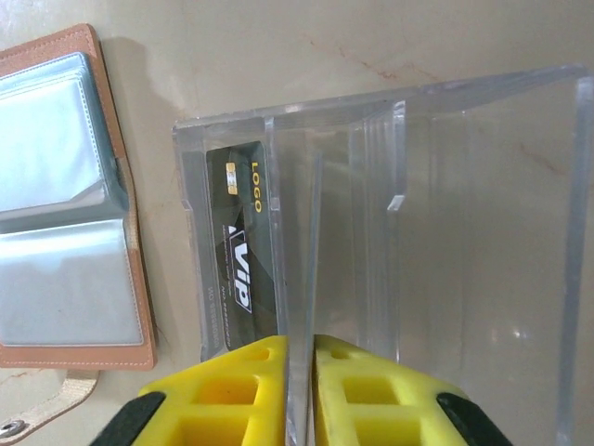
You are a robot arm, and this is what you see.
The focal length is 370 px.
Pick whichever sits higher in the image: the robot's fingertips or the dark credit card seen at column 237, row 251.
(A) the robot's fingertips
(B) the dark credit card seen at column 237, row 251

(B) the dark credit card seen at column 237, row 251

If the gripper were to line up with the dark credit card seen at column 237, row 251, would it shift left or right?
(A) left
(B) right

(A) left

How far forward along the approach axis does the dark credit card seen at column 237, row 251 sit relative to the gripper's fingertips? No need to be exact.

4 centimetres.

